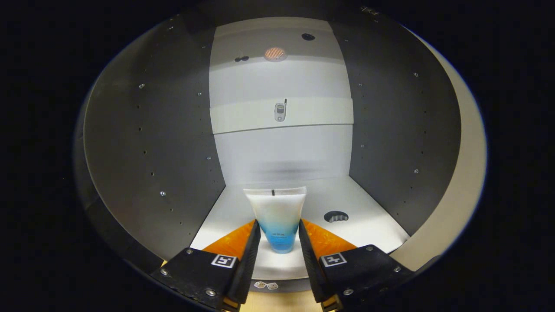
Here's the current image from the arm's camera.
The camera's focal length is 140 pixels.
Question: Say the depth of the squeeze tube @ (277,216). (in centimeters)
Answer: 10.8 centimeters

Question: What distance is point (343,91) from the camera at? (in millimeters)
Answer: 274 millimeters

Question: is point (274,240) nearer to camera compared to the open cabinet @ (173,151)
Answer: Yes

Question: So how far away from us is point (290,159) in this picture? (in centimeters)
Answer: 33.4 centimeters

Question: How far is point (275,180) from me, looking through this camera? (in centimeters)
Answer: 35.4 centimeters

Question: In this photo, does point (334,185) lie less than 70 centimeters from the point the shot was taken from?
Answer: Yes

